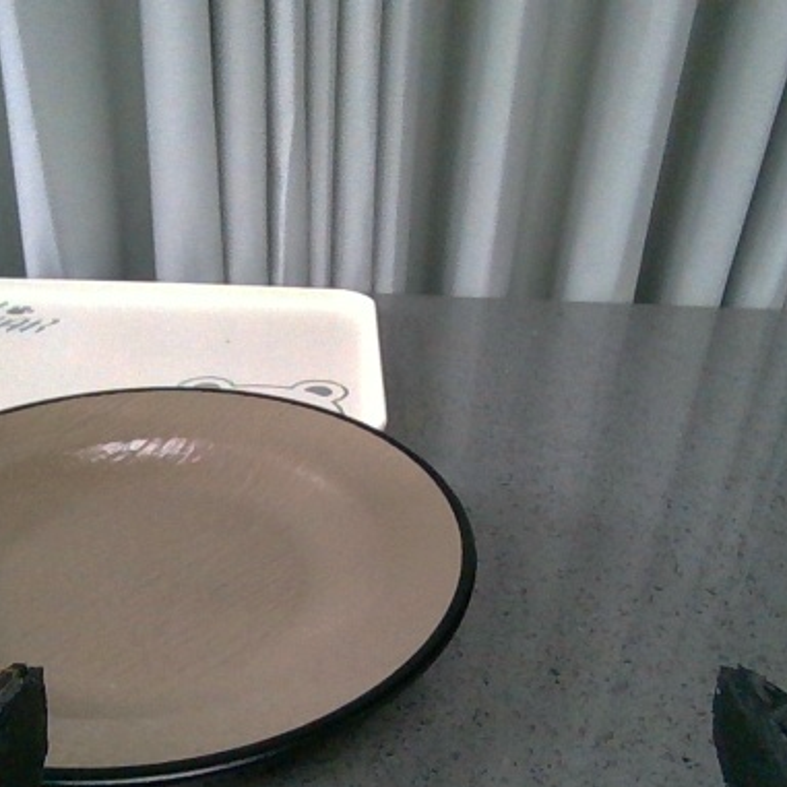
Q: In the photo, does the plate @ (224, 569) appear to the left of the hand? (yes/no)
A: yes
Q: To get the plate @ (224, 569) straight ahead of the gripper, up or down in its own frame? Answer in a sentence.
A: In gripper coordinates, pointing straight at the plate @ (224, 569) requires the gripper to move down.
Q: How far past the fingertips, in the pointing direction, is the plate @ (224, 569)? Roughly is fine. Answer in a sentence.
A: Counting only the direction the gripper points, the plate @ (224, 569) is ahead of the jaw tips by 17 centimeters.
